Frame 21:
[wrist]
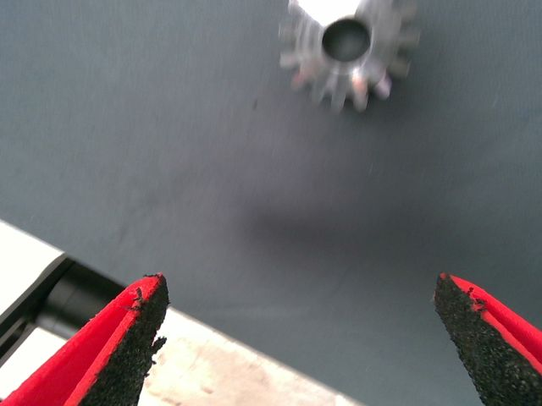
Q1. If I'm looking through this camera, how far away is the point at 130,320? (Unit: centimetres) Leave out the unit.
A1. 7.5

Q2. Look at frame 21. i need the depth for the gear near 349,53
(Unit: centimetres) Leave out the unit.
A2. 11.6

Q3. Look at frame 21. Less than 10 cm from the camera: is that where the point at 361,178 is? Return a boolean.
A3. false

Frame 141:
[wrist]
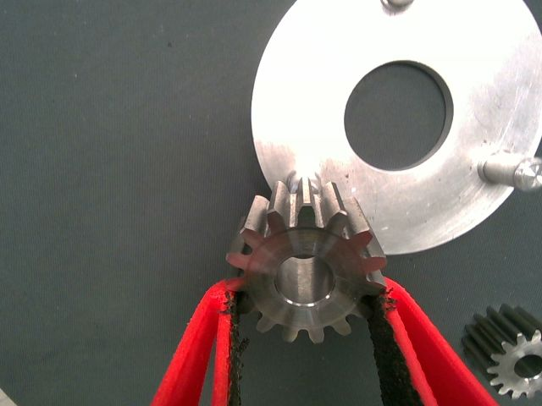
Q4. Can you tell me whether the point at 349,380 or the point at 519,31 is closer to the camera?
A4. point at 519,31

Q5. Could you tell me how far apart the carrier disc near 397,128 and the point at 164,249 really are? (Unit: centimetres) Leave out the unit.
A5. 13.5

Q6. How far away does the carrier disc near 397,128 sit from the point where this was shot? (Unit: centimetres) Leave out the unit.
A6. 15.8

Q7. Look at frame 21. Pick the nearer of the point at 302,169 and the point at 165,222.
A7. point at 302,169

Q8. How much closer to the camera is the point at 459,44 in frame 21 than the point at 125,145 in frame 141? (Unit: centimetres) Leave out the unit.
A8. 4.9

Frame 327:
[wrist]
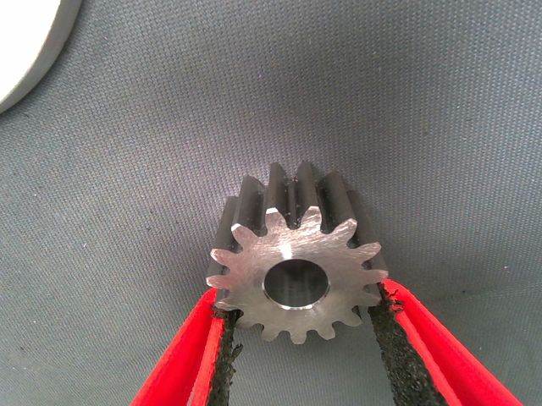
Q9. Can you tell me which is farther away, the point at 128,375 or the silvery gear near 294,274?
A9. point at 128,375

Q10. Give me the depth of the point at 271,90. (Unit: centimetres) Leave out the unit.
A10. 7.8

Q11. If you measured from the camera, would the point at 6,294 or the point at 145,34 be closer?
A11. point at 145,34

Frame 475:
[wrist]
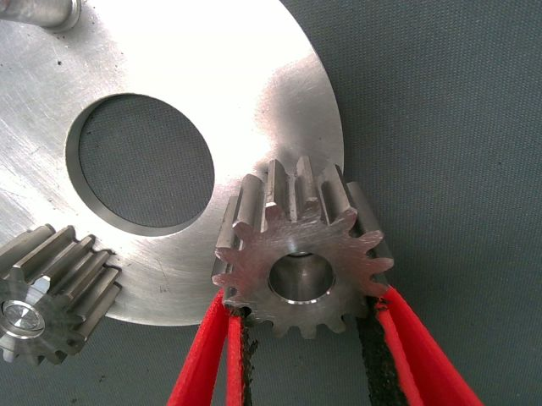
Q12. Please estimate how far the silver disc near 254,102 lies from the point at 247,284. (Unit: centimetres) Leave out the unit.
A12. 5.7

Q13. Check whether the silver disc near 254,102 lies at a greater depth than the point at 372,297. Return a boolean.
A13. true

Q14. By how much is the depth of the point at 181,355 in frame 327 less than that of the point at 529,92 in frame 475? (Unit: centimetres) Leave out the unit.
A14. 3.8

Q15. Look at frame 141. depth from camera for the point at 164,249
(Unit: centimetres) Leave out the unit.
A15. 17.7

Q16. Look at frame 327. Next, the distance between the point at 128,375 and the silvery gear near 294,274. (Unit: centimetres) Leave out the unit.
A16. 9.5

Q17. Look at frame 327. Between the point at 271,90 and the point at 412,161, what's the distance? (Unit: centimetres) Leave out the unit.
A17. 4.1

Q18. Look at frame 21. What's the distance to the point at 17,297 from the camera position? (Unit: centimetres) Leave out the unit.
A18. 43.4

